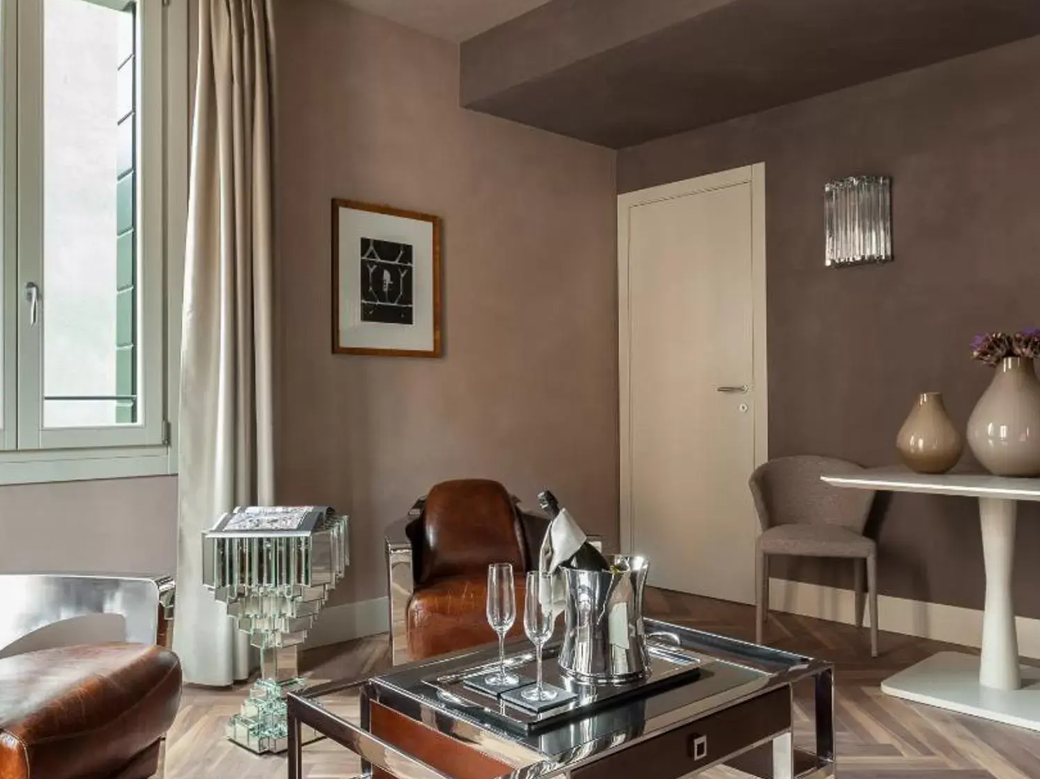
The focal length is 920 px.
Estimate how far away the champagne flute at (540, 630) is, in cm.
188.4
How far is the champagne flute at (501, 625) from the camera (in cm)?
185.5
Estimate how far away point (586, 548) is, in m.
1.914
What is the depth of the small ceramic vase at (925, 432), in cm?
340.4
